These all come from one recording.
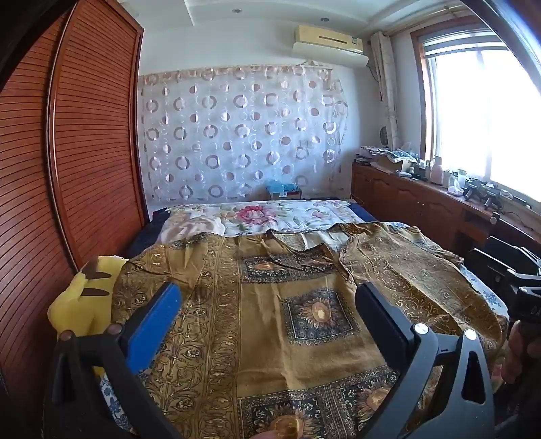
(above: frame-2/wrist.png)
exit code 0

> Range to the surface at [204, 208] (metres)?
1.4m
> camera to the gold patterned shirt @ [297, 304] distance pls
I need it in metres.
0.3m
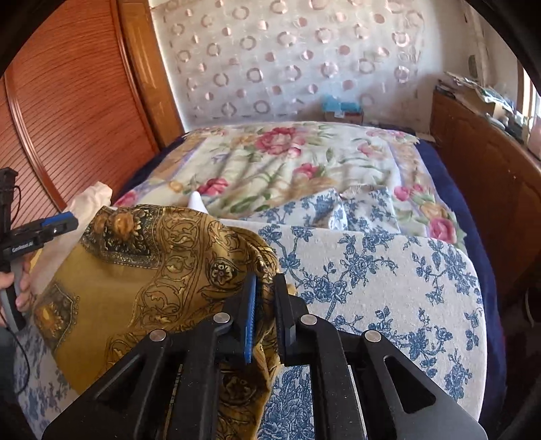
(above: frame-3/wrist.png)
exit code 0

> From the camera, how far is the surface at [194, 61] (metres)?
1.4m
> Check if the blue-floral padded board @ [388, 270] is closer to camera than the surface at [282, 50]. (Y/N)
Y
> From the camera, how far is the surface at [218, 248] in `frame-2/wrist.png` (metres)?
0.4m
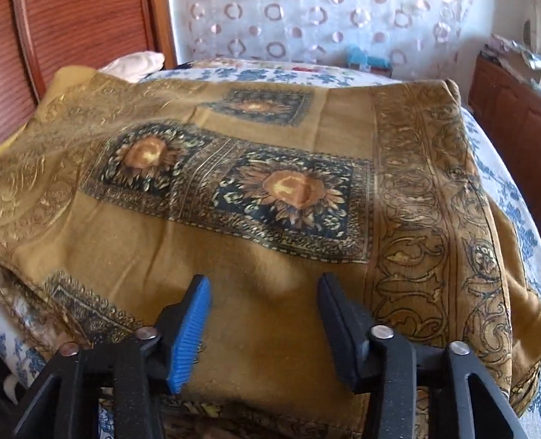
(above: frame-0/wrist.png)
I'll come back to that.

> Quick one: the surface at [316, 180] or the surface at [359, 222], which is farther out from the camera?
the surface at [316, 180]
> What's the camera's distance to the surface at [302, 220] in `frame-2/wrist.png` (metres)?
1.2m
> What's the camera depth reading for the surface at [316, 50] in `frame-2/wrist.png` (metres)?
1.5m
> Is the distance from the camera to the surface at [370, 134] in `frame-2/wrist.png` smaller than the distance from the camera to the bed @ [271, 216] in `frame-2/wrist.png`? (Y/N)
N
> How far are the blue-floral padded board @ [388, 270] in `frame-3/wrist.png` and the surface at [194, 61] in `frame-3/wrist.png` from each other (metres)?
2.1m
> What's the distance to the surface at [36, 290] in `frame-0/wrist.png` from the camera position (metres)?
0.1m
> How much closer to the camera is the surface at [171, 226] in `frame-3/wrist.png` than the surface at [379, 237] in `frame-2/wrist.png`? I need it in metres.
0.3m
